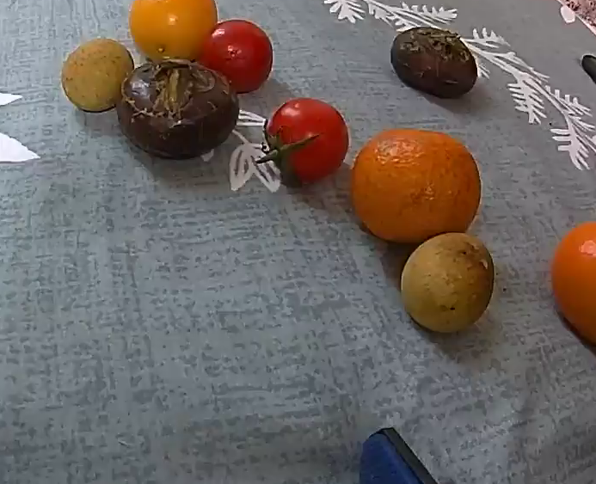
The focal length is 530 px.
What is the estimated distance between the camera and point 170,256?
142 mm

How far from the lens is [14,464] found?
94mm

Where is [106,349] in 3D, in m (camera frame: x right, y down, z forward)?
(-0.045, 0.025, 0.117)

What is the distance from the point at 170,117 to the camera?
0.518ft

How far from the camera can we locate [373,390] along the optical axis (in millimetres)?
125

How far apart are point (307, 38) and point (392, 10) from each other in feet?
0.263

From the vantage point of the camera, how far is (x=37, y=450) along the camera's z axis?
97 mm

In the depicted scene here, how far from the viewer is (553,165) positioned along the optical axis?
0.724 feet

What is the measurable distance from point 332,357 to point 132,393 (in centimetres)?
4.9

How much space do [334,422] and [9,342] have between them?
3.16 inches

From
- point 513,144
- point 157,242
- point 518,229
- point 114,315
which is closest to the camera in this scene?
point 114,315

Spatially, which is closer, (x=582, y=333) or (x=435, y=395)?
(x=435, y=395)

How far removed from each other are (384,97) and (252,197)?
0.092 meters

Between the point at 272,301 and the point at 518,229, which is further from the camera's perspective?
the point at 518,229

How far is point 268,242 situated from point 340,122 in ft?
0.157

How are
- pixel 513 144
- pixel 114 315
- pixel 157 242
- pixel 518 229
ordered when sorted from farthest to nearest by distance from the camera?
1. pixel 513 144
2. pixel 518 229
3. pixel 157 242
4. pixel 114 315

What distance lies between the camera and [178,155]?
16.7cm

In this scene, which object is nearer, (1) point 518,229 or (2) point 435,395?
(2) point 435,395

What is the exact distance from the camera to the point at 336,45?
24.6cm

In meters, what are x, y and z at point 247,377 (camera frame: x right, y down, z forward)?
(-0.011, 0.032, 0.121)

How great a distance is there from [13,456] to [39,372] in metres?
0.021

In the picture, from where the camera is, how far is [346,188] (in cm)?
17.6

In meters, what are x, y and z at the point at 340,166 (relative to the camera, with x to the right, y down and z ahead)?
(0.014, -0.025, 0.173)
